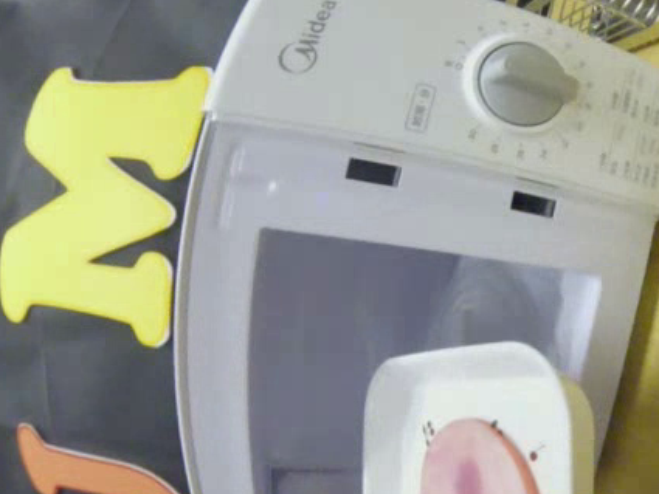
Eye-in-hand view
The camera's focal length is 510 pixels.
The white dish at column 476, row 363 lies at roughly 18.2 cm from the camera.
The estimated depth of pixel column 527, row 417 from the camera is 15.7 cm.
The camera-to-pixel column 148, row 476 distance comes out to 56.9 cm.
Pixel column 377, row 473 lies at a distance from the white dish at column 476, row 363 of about 11.6 cm.
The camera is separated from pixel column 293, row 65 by 17.8 cm.
